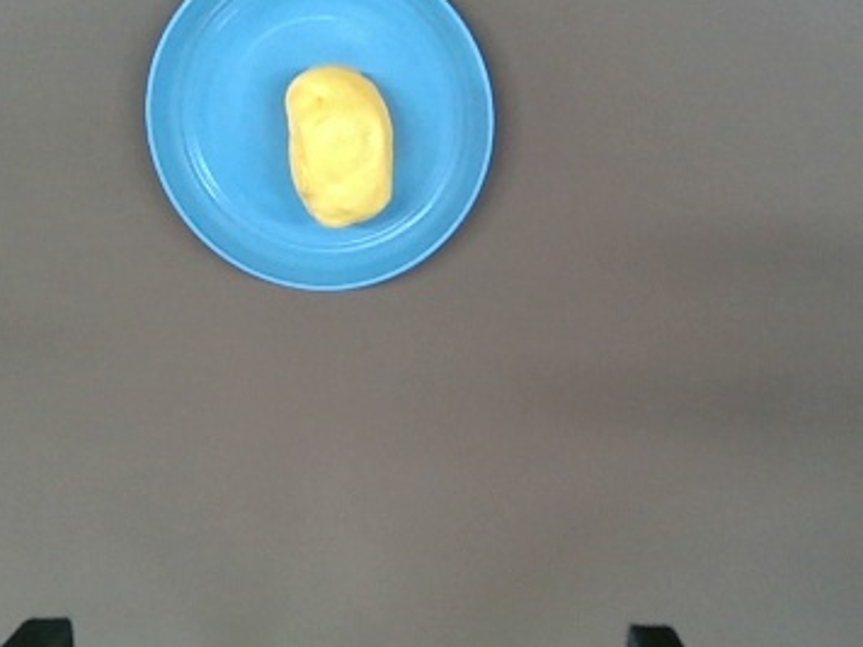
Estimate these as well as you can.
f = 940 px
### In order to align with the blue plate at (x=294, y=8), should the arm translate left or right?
left

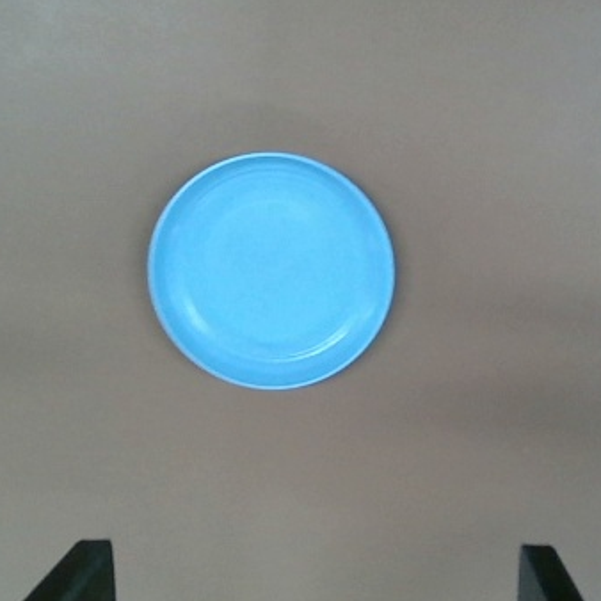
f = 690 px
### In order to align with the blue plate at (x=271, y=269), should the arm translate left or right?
left

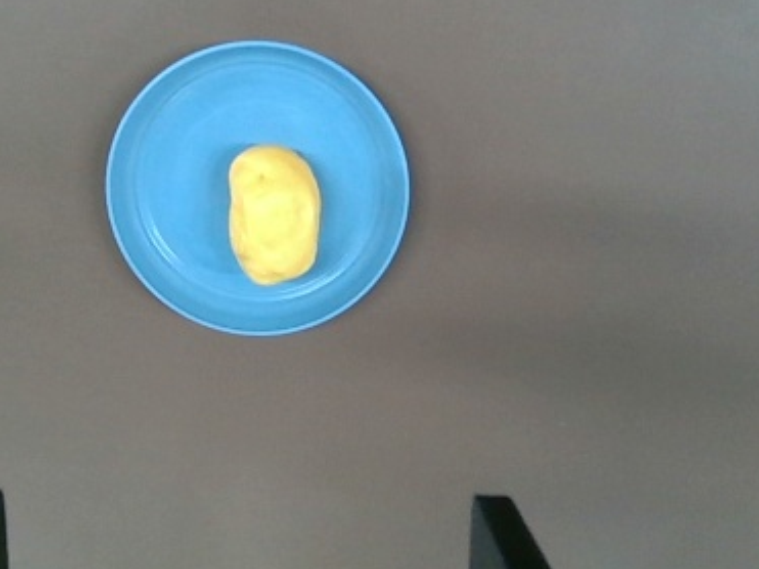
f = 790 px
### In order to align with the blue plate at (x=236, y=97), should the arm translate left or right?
left

